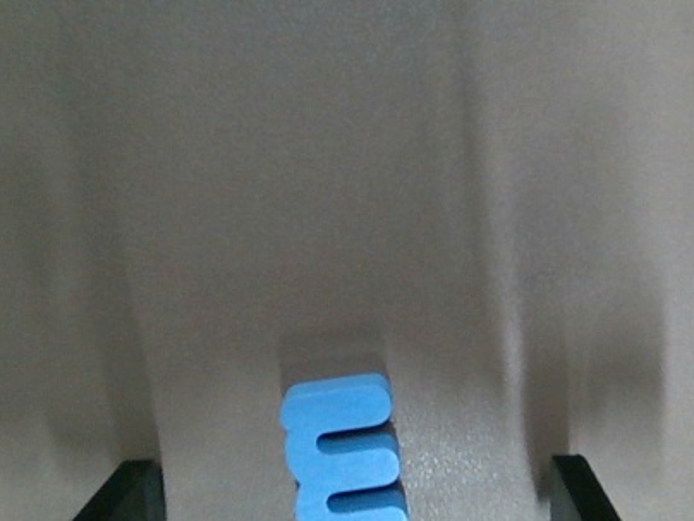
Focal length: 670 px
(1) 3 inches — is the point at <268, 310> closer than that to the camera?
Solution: No
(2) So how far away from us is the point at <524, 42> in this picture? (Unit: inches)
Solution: Close to 5.4 inches.
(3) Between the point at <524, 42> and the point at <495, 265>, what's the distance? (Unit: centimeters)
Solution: Best guess: 4.8 centimeters.
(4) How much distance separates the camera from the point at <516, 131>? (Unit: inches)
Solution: Somewhere near 5.5 inches.
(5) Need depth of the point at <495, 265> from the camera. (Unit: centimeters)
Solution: It's 14.4 centimeters away.
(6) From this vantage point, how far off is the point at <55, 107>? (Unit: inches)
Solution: I'd say 5.6 inches.
